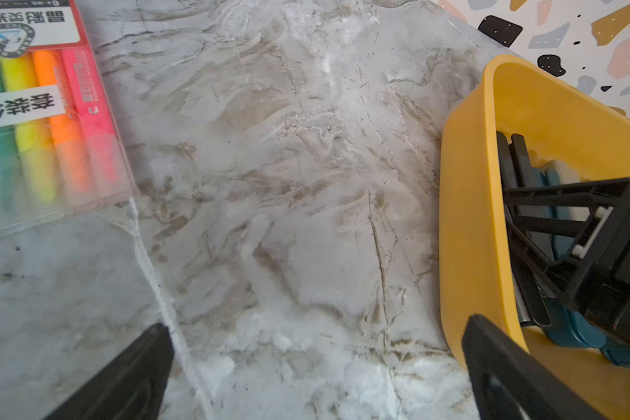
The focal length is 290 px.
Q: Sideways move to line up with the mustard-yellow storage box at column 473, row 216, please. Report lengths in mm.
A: Right 103 mm.
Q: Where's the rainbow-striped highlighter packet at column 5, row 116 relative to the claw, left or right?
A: Left.
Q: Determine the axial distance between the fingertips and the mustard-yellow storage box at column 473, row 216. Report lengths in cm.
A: 9.1 cm.
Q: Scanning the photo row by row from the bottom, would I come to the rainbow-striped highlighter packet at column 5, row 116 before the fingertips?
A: No.
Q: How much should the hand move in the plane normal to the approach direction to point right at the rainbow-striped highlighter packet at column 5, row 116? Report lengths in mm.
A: Left 161 mm, then up 43 mm.
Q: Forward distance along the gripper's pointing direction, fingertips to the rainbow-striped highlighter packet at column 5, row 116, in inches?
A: 3.4 in.
